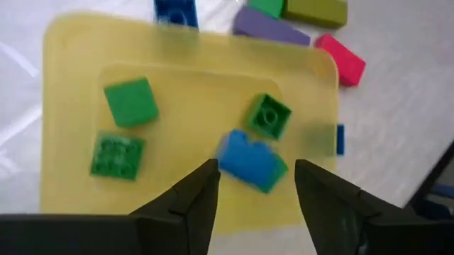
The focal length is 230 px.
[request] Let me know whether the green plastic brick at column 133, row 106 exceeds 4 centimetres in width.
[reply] no
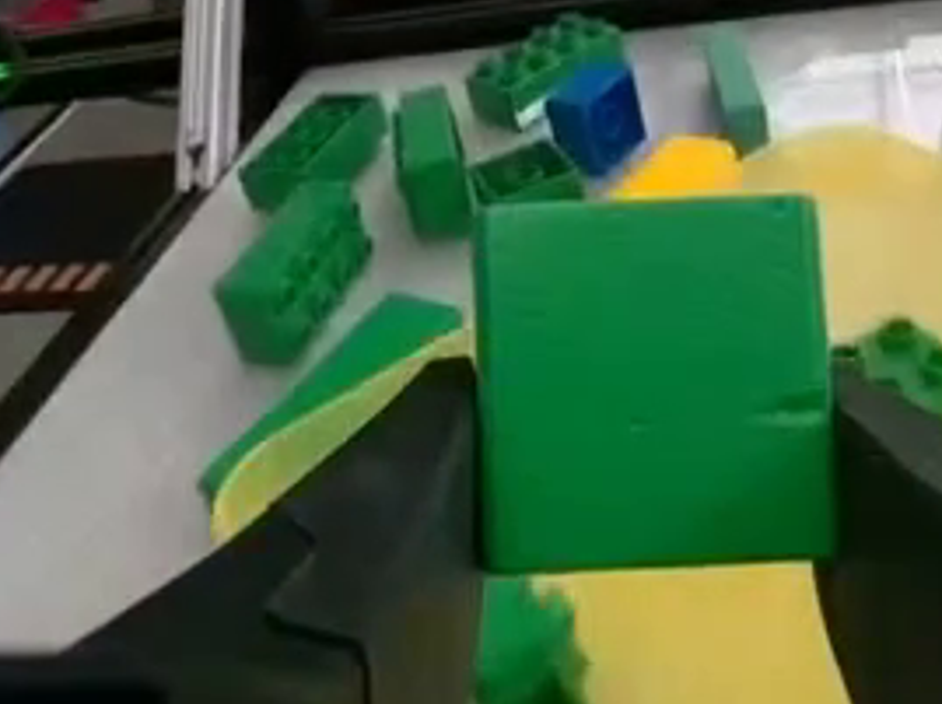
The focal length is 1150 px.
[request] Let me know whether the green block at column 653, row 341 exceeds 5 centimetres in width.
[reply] no
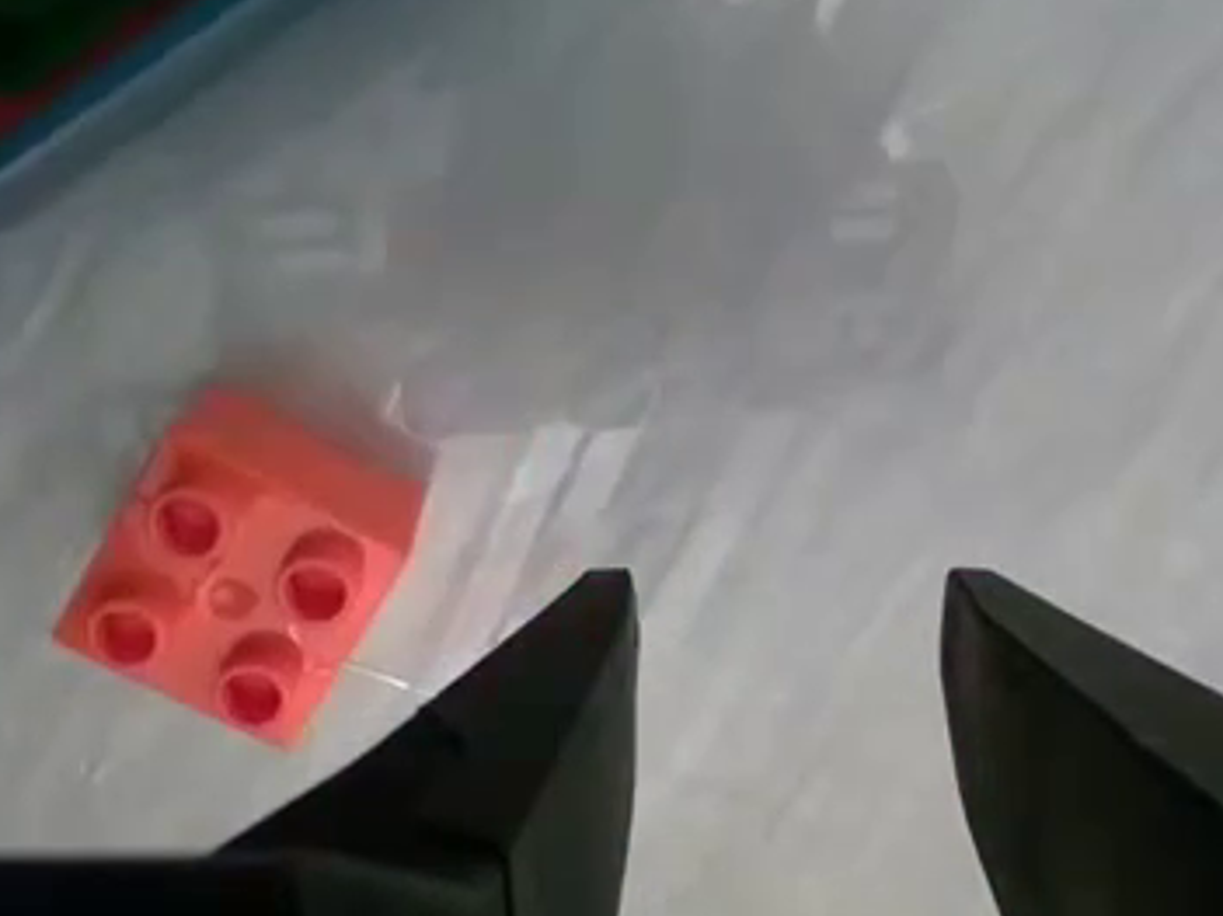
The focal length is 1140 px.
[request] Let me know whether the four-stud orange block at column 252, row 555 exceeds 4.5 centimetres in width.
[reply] no
